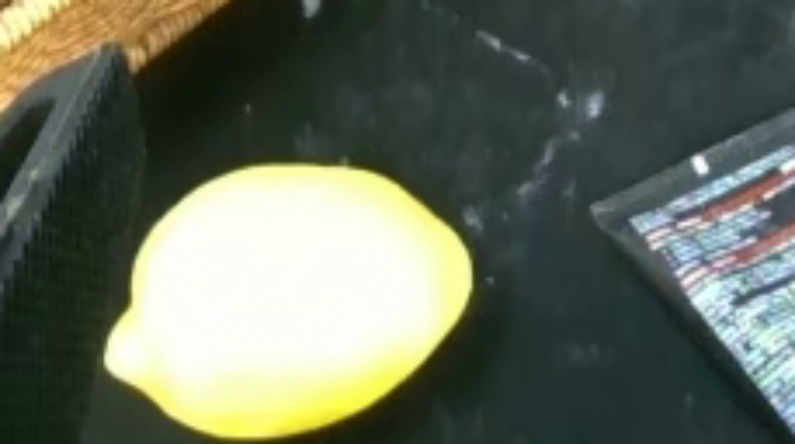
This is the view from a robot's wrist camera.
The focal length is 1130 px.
Estimate the lemon's real width, not how big it looks in the image. No need to be exact. Tell me briefly.

Maybe 7 centimeters.

Please report the distance between the lens and the black tube. No need to be exact. Tell me briefly.

32 centimeters from the camera.

What distance is the lemon from the camera at? No need to be exact. Tell me briefly.

About 26 centimeters from the camera.

